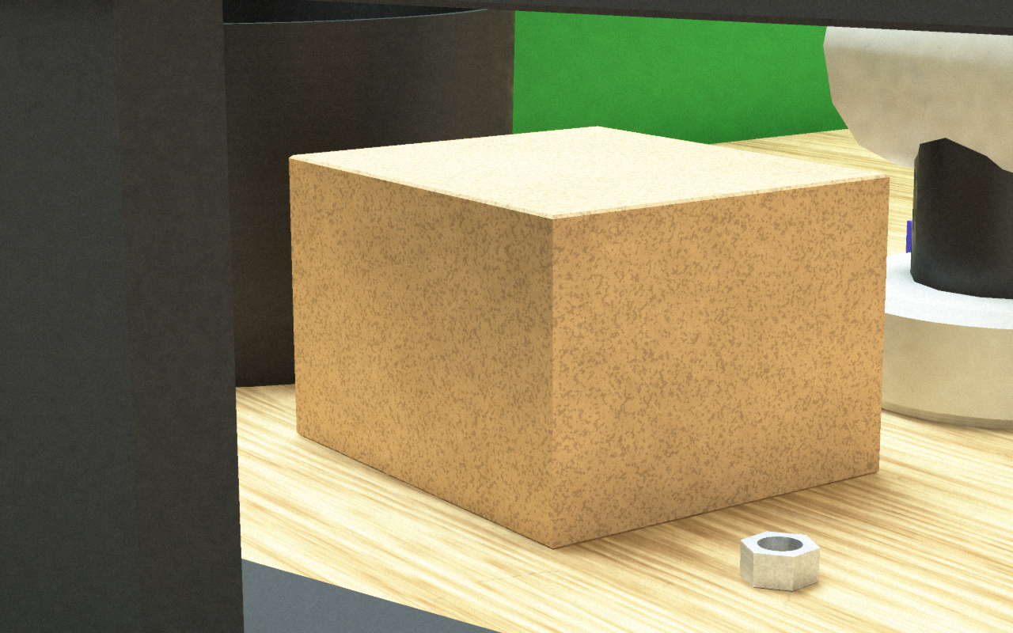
Query: Depth estimate for the box at (589,324), please. Give it in centimeters. Leave out the unit.
Result: 49
Query: Depth estimate for the nut at (779,561), please. Give it in centimeters. Leave out the unit.
Result: 46
Query: Depth estimate for the point at (625,376), please. Give it in centimeters. Leave out the unit.
Result: 49
Query: Depth estimate for the point at (671,536), please. Give it in centimeters. Leave out the unit.
Result: 50
Query: Depth estimate for the point at (113,156), please. Give it in centimeters. Leave out the unit.
Result: 34
